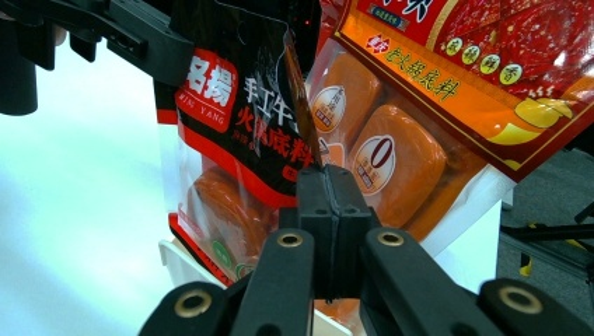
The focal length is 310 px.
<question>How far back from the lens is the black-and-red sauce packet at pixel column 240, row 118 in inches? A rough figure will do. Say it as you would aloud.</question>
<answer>five inches</answer>
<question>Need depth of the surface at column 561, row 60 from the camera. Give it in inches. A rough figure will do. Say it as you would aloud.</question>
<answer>four inches</answer>
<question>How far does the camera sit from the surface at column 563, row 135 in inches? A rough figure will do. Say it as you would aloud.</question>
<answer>four inches</answer>
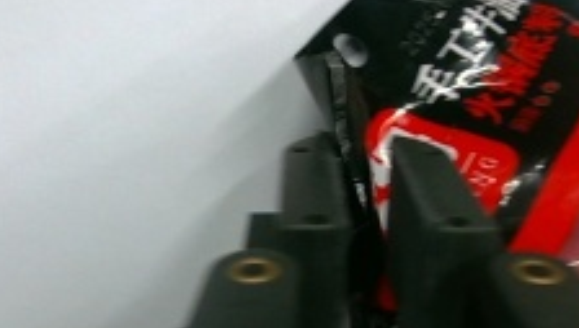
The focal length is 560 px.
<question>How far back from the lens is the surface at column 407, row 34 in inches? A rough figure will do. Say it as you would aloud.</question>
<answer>four inches</answer>
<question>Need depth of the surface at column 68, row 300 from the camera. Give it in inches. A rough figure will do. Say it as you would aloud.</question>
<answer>four inches</answer>
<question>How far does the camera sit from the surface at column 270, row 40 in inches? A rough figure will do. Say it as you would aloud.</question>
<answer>five inches</answer>
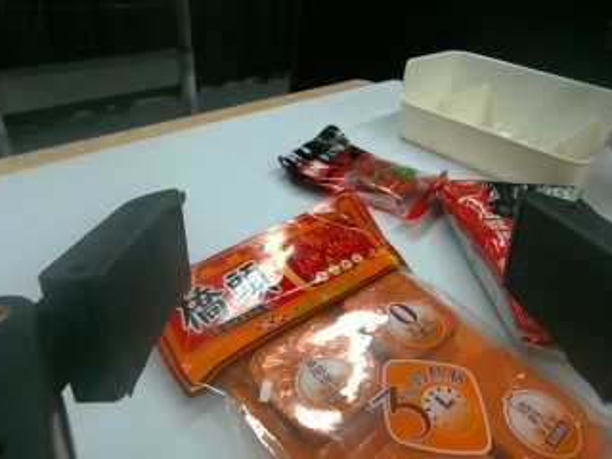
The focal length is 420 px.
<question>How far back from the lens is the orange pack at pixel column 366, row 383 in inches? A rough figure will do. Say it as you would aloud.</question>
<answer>eight inches</answer>
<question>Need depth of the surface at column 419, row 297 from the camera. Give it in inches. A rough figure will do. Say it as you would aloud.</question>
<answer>ten inches</answer>
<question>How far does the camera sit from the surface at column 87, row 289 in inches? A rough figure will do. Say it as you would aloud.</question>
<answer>three inches</answer>
